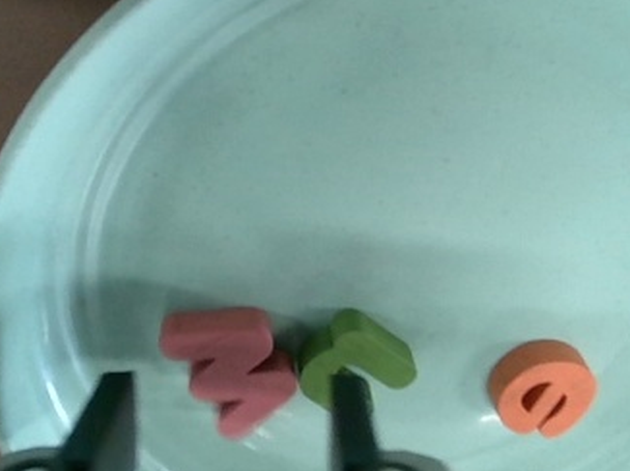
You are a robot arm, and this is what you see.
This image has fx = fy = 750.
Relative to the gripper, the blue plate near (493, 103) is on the right.
